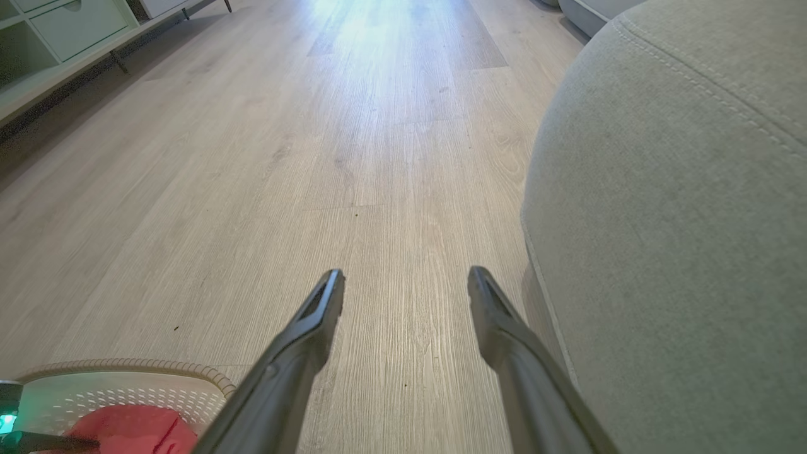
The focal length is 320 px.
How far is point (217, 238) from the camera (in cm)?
62.5
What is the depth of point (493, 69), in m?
1.009
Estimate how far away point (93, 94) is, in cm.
133.8
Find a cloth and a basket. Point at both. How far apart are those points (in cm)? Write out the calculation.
Cloth: pixel (135, 429), depth ≈ 32.9 cm
Basket: pixel (71, 388), depth ≈ 30.6 cm
Offset across the image ≈ 7.4 cm
Depth offset = 32.9 - 30.6 = 2.3 cm
Distance = sqrt(offset across the image^2 + depth offset^2) = sqrt(7.4^2 + 2.3^2) = 7.7 cm
